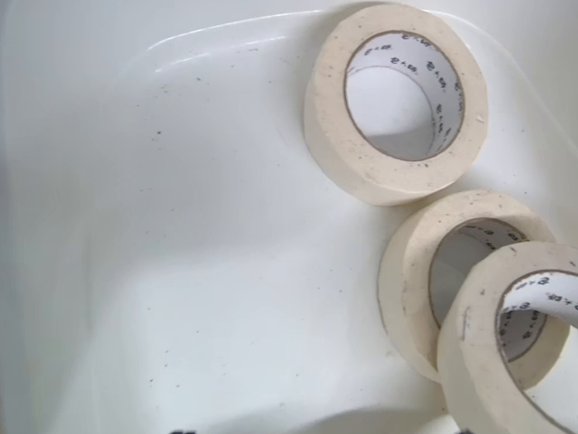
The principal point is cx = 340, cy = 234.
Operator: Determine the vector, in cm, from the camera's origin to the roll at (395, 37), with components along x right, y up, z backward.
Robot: (4.3, 11.2, -24.7)
